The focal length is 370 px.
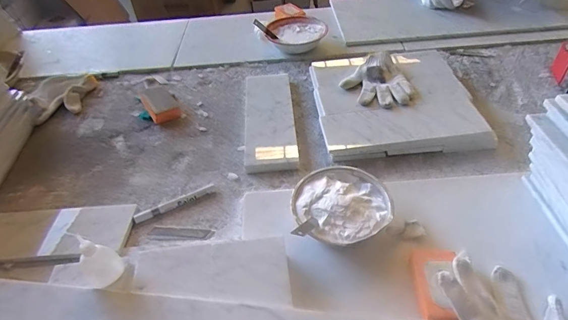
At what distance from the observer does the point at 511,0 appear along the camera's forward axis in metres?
1.06

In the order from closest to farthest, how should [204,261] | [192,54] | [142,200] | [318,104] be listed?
[204,261], [142,200], [318,104], [192,54]

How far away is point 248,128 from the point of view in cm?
74.7

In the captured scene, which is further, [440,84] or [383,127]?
[440,84]

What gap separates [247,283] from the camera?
1.573ft

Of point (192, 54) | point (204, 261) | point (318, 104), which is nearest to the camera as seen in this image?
point (204, 261)

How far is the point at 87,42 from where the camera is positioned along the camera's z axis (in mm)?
1013

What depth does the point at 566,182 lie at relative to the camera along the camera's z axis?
0.50 meters

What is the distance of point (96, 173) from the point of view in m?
0.72

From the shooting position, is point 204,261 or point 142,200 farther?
point 142,200

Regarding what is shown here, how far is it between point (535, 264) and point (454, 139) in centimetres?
24.9

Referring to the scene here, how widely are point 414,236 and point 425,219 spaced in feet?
0.13

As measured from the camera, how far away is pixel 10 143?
741mm

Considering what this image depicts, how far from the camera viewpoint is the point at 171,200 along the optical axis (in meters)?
0.64

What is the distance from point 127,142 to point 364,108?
49.0 centimetres

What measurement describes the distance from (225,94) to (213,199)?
311mm

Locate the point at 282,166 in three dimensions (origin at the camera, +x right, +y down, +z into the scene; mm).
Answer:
(-2, 12, 683)

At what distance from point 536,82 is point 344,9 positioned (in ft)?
1.79

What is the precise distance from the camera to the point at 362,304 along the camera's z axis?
1.637ft

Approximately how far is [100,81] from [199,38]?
0.29m

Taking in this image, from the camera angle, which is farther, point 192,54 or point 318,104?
point 192,54

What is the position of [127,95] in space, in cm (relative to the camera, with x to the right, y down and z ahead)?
(-37.3, -15.4, 88.8)

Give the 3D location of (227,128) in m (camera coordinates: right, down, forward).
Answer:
(-0.119, -0.066, 0.782)
